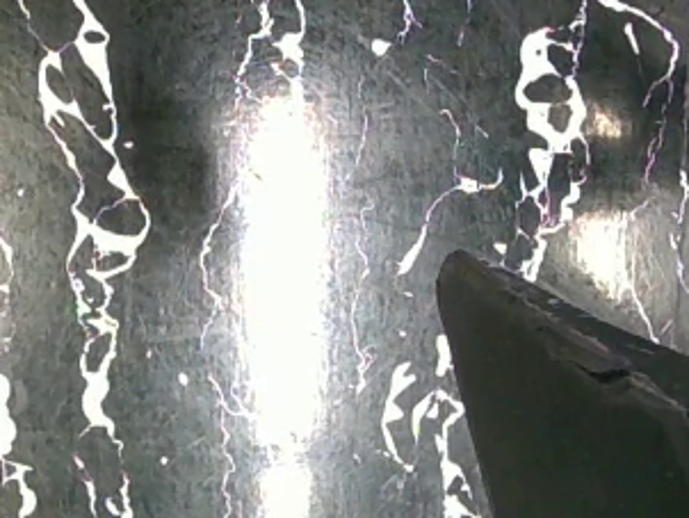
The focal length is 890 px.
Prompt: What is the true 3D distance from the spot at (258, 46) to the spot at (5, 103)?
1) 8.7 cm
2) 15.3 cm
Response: 1) 8.7 cm

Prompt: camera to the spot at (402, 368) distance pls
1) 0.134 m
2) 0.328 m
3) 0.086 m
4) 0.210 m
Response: 2) 0.328 m

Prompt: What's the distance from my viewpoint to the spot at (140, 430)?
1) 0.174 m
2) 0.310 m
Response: 2) 0.310 m

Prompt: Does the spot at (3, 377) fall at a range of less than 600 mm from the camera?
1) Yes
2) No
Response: 1) Yes

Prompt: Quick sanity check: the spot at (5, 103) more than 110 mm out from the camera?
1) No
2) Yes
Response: 2) Yes

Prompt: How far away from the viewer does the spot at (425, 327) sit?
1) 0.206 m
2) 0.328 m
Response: 2) 0.328 m

